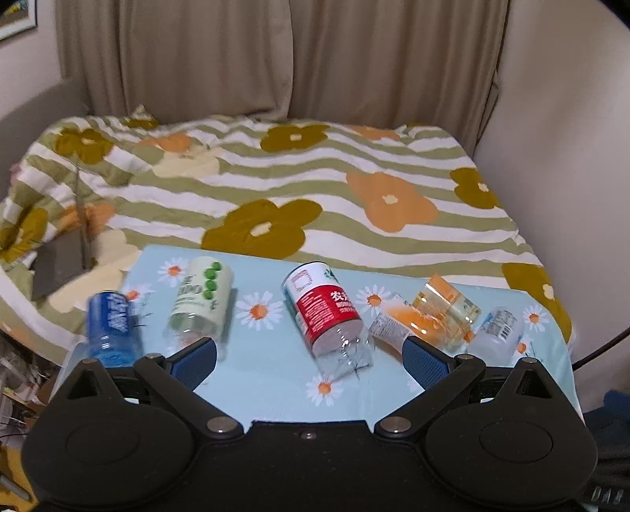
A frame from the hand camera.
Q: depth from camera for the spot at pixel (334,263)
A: 63.2 cm
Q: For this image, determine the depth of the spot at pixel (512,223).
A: 77.2 cm
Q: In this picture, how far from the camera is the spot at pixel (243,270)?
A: 40.1 cm
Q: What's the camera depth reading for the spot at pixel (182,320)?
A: 28.6 cm
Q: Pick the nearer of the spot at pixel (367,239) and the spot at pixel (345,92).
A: the spot at pixel (367,239)
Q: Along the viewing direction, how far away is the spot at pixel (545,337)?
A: 34.3 cm
